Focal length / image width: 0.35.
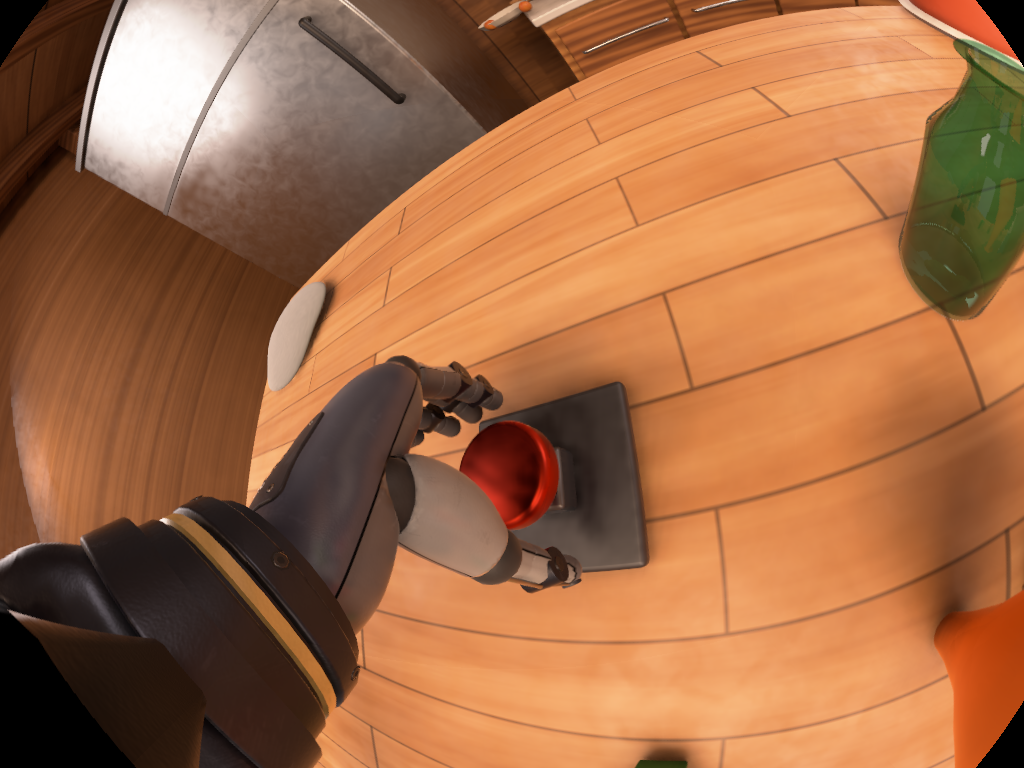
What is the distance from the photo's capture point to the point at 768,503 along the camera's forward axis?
0.483ft

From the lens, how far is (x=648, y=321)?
0.734ft

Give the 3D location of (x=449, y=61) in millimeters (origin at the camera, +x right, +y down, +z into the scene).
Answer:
(-241, -1243, 995)

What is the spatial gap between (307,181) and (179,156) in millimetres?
624

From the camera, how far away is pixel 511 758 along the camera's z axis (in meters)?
0.16

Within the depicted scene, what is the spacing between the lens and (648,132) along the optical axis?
0.28 meters

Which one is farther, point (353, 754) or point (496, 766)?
point (353, 754)

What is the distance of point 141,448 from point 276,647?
2.34 metres

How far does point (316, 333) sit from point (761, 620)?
673 mm

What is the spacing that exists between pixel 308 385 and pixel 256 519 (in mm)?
525

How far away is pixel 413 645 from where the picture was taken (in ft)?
0.78

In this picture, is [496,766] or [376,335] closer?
[496,766]

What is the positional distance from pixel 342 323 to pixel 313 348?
9.6 cm

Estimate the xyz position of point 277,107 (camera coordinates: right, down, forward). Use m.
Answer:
(-0.797, -0.939, 0.793)

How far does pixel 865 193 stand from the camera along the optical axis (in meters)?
0.14

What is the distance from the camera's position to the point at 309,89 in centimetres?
77.2

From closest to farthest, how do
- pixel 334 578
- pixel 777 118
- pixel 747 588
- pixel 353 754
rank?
pixel 334 578, pixel 747 588, pixel 777 118, pixel 353 754

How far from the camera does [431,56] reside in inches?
34.25

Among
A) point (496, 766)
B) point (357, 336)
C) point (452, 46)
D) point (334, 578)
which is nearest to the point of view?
point (334, 578)

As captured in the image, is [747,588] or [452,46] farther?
[452,46]

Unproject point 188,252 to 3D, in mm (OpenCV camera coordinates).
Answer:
(-2193, -891, 1651)

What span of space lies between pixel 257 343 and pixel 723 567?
2.68 m

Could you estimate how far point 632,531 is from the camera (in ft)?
0.57
